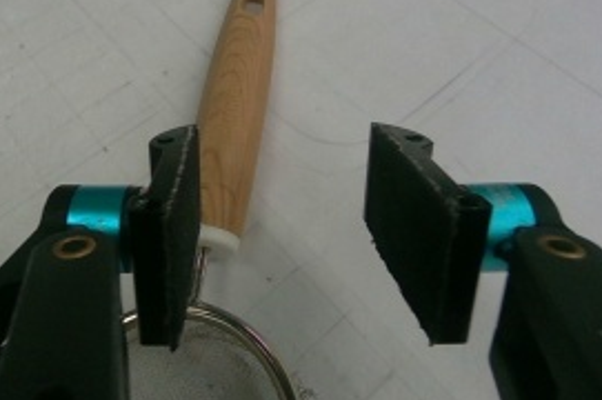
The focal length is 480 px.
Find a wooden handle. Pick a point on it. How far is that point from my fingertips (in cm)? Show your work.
Where the fingertips would meet: at (272, 174), depth ≈ 11.2 cm
Wooden handle: at (234, 103), depth ≈ 16.1 cm
Forward = object depth − fingertip depth = 16.1 − 11.2 = 4.9 cm
Right of the fingertips ≈ -0.9 cm
Down from the fingertips ≈ -2.1 cm
Distance = √(forward² + right² + down²) = √(4.9² + (-0.9)² + (-2.1)²) = 5.4 cm
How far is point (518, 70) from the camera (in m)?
0.185
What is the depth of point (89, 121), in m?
0.182
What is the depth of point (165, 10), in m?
0.211
